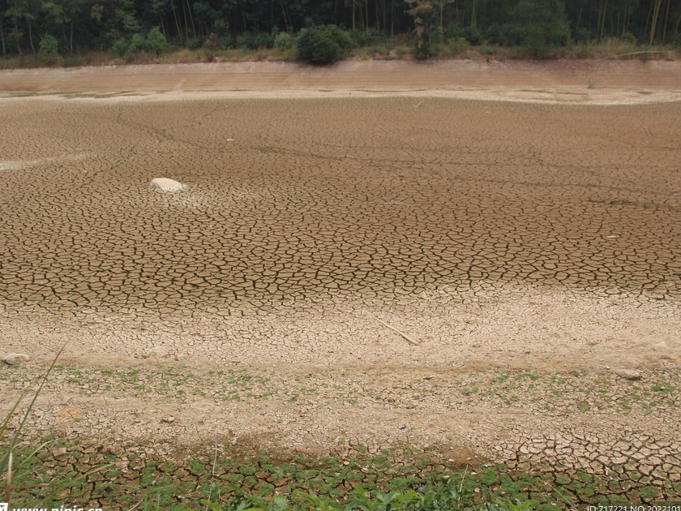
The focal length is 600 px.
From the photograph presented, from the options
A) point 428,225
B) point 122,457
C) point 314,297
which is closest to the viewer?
point 122,457

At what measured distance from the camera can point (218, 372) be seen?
3.51m

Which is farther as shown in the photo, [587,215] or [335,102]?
[335,102]

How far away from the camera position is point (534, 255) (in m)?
5.13

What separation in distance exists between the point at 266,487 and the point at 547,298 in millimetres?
2698

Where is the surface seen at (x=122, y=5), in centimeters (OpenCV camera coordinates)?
(-1015, -1163, 2789)

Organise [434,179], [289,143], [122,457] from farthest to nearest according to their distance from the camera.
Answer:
[289,143], [434,179], [122,457]

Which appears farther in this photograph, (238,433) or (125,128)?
(125,128)

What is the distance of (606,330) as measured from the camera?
389 cm

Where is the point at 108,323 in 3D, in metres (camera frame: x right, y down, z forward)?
(-1.62, 0.47, 4.21)

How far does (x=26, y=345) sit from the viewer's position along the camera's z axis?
3923 mm

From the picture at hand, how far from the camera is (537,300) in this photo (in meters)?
4.37

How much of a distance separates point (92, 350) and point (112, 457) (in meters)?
1.28

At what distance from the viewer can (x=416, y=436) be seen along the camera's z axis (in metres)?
2.84

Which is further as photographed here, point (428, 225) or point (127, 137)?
point (127, 137)

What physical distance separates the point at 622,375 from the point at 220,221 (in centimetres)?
404

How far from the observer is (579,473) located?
2.58 meters

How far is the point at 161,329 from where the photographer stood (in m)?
4.11

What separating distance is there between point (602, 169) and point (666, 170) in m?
0.75

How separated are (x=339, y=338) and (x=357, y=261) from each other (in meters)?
1.29

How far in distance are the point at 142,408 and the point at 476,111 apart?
32.3 feet

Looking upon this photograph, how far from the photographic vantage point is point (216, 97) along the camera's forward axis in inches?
558

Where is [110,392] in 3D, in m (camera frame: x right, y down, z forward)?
(-1.24, 0.74, 3.27)
